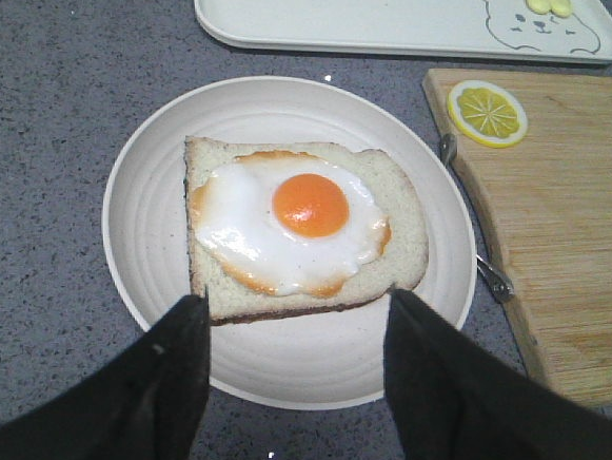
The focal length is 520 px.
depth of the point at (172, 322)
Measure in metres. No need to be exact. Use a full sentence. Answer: Relative to the camera, the point at (172, 322) sits at a depth of 0.10 m.
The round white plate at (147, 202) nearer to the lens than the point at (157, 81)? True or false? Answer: true
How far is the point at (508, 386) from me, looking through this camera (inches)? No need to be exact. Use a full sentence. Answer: Measured from the camera, the point at (508, 386) is 3 in away.
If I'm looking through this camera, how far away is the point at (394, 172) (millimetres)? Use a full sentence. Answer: The point at (394, 172) appears at a camera distance of 310 mm.
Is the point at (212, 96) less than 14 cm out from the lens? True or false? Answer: false
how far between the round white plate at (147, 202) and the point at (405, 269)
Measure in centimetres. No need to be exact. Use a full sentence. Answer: The round white plate at (147, 202) and the point at (405, 269) are 14 cm apart.
